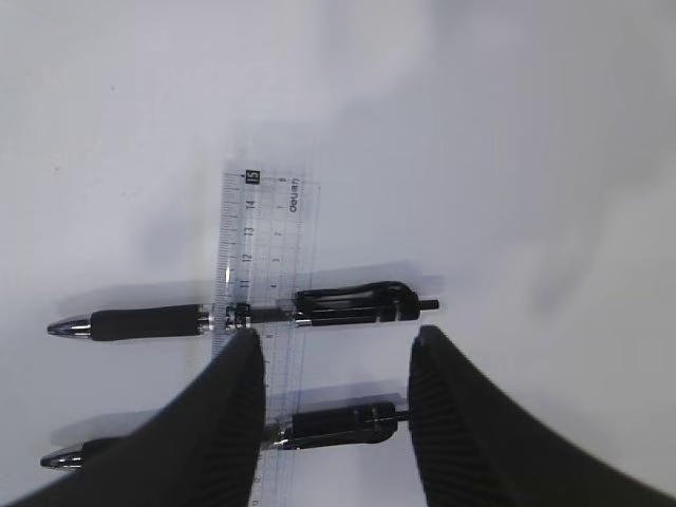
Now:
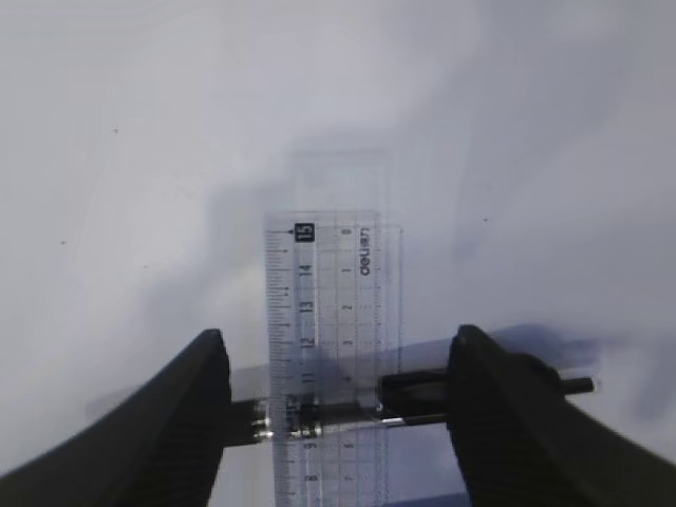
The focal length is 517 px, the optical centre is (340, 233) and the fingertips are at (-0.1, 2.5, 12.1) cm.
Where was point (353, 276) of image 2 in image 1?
[284, 212]
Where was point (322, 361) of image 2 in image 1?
[256, 272]
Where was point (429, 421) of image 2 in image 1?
[330, 324]
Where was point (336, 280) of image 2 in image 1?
[272, 214]
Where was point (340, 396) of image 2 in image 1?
[266, 301]
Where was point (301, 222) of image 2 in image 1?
[251, 169]
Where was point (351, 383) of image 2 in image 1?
[275, 291]
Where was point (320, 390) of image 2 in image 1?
[252, 295]
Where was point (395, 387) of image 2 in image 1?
[307, 298]
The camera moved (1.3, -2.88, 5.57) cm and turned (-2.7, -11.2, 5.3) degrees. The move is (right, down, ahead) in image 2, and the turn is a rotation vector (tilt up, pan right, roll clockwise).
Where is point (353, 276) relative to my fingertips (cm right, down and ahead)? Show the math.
Same point in image 1: (284, 212)
Lens distortion: small
Corrected for the turn = (284, 212) rotated by (2.7, 11.2, -5.3) degrees = (382, 188)
Disparity in y = 188 - 276 = -88 px
Pixels from centre = 188 - 233 = -45 px
Depth = (focal length * move down - pixels from centre * move ahead) / disparity = (517 * (-2.88) - (-45) * 5.57) / (-88) = (-1488.96 - (-250.65)) / (-88) = -1238.31 / (-88) = 14.1 cm
Right of the camera = (x - centre x) * depth / focal length = (353 - 340) * 14.1 / 517 = 0.4 cm
Down from the camera = (y - centre y) * depth / focal length = (276 - 233) * 14.1 / 517 = 1.2 cm
From the fingertips = (right, down, depth) - fingertips = (0.4, 1.2, 14.1) - (-0.1, 2.5, 12.1) = (0.5, -1.3, 2.0) cm
Between the fingers? no
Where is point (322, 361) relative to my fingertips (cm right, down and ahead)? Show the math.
Same point in image 1: (256, 272)
Lens distortion: small
Corrected for the turn = (256, 272) rotated by (2.7, 11.2, -5.3) degrees = (361, 250)
Disparity in y = 250 - 361 = -111 px
Pixels from centre = 250 - 233 = 17 px
Depth = (focal length * move down - pixels from centre * move ahead) / disparity = (517 * (-2.88) - 17 * 5.57) / (-111) = (-1488.96 - 94.69) / (-111) = -1583.65 / (-111) = 14.3 cm
Right of the camera = (x - centre x) * depth / focal length = (322 - 340) * 14.3 / 517 = -0.5 cm
Down from the camera = (y - centre y) * depth / focal length = (361 - 233) * 14.3 / 517 = 3.5 cm
From the fingertips = (right, down, depth) - fingertips = (-0.5, 3.5, 14.3) - (-0.1, 2.5, 12.1) = (-0.4, 1.0, 2.2) cm
Between the fingers? no
